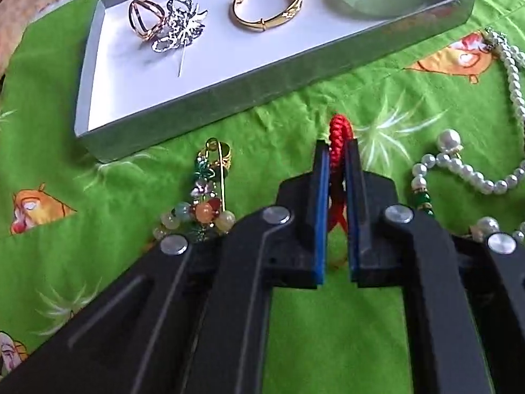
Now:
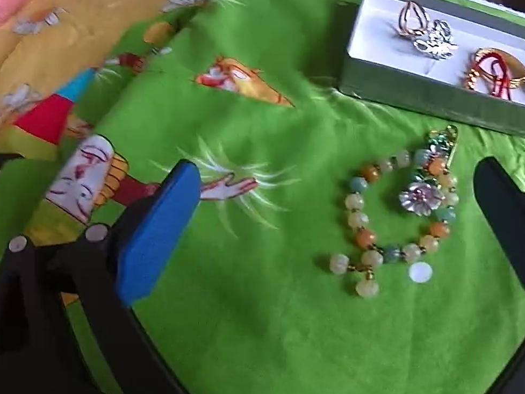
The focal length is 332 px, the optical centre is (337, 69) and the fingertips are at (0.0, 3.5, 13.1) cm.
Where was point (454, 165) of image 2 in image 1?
[234, 184]
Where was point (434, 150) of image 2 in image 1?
[201, 187]
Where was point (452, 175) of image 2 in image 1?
[227, 211]
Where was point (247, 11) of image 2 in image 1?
[19, 116]
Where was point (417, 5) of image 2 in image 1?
[143, 0]
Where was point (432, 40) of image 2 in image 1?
[174, 27]
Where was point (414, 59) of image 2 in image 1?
[163, 63]
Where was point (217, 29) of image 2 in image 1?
[2, 163]
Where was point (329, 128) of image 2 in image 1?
[107, 215]
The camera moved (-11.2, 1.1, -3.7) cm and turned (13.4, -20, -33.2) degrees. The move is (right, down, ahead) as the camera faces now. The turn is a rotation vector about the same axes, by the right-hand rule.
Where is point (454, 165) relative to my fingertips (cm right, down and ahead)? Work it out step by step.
In image 1: (234, 184)
Lens distortion: too large to triangulate
Estimated depth ~ 20.5 cm
Right of the camera ~ 7.8 cm
Down from the camera ~ 6.4 cm
From the fingertips = (right, down, depth) - fingertips = (7.8, 6.4, 20.5) - (0.0, 3.5, 13.1) = (7.8, 2.9, 7.4) cm
If I closed now, would that point be between the fingertips? no
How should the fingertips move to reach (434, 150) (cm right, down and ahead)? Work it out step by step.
In image 1: (201, 187)
Lens distortion: too large to triangulate
Estimated depth ~ 20.0 cm
Right of the camera ~ 6.2 cm
Down from the camera ~ 5.1 cm
From the fingertips = (right, down, depth) - fingertips = (6.2, 5.1, 20.0) - (0.0, 3.5, 13.1) = (6.2, 1.6, 6.9) cm
If I closed now, would that point be between the fingertips? no
